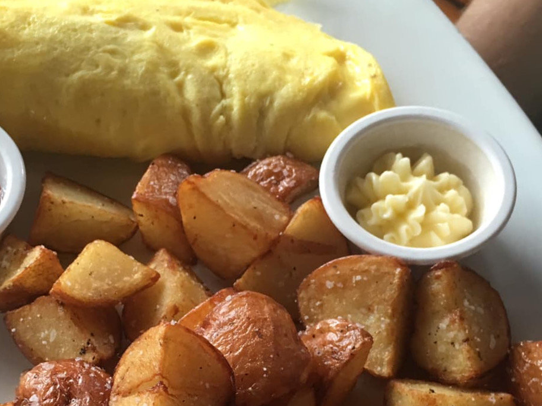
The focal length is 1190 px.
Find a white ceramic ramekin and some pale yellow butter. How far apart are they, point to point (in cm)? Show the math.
White ceramic ramekin: at (446, 155), depth ≈ 40.9 cm
Pale yellow butter: at (412, 202), depth ≈ 39.3 cm
Offset across the image ≈ 2.2 cm
Depth offset = 40.9 - 39.3 = 1.6 cm
Distance = √(offset across the image² + depth offset²) = √(2.2² + 1.6²) = 2.7 cm
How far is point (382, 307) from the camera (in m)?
0.37
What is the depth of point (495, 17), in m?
0.47
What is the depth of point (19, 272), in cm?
37.9
